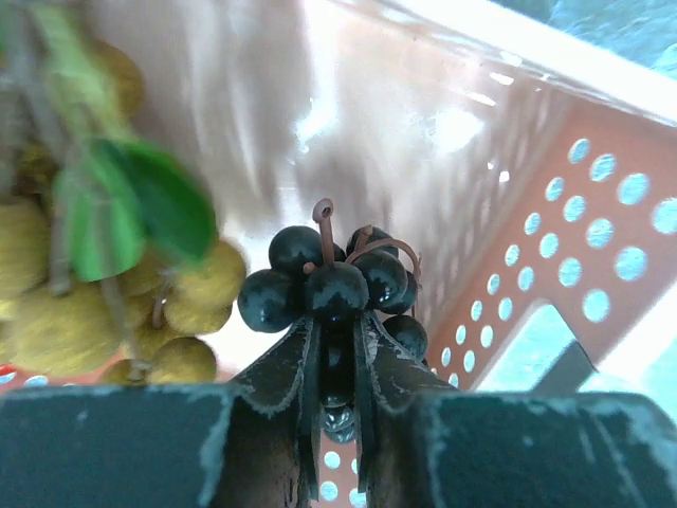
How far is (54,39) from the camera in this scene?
94mm

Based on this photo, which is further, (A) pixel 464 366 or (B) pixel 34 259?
(A) pixel 464 366

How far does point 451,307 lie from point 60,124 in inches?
6.26

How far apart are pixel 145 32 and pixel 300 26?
0.183 ft

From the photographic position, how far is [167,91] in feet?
0.509

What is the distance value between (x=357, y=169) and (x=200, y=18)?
77 mm

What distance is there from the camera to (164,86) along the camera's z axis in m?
0.154

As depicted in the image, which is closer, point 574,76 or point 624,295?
point 574,76

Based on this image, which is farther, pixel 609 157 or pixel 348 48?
pixel 348 48

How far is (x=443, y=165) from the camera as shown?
0.537 feet

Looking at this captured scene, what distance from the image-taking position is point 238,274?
5.30 inches

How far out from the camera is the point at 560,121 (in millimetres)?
148

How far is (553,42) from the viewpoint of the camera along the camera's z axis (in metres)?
0.069

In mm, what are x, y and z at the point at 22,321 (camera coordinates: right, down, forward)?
(-77, 16, 97)

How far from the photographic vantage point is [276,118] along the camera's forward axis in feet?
0.518

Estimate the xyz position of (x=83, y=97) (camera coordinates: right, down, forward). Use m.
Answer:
(-0.060, -0.036, 0.093)

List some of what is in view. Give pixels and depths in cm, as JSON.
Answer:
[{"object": "pink basket", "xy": [550, 202], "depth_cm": 14.0}]
